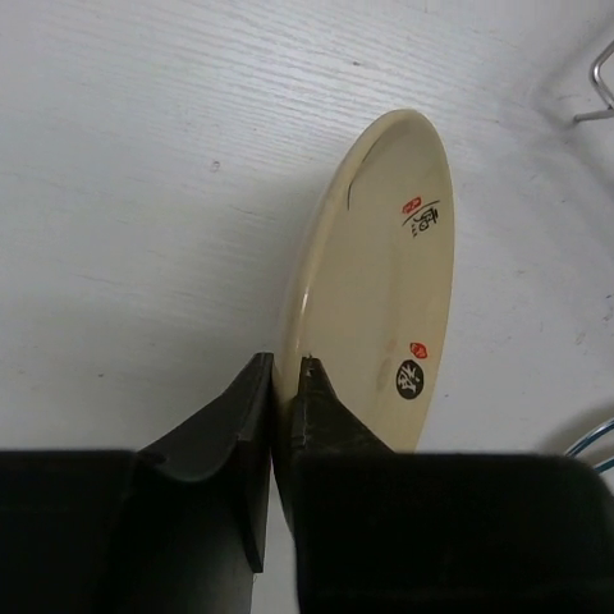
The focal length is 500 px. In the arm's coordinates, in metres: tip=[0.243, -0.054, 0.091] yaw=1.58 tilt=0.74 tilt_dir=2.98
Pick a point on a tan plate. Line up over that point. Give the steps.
Tan plate: pixel (370, 291)
Going straight down, the gripper lands at: (286, 368)
Gap right in the picture ≈ 0.037 m
Gap up in the picture ≈ 0.018 m
Picture right, in the arm's axes = (cos(yaw), sin(yaw)) = (cos(1.58), sin(1.58)) = (-0.009, 1.000)
Picture up, in the arm's axes = (-sin(yaw), cos(yaw)) = (-1.000, -0.009)
Move = gap right · picture right + gap up · picture up = 0.037 · (-0.009, 1.000) + 0.018 · (-1.000, -0.009) = (-0.018, 0.037) m
Target = tip + move = (0.243, -0.054) + (-0.018, 0.037) = (0.225, -0.017) m
Distance to move = √((-0.018)² + 0.037²) = 0.041 m
Lined up already (within 0.02 m)? 0.041 ≥ 0.02, so no
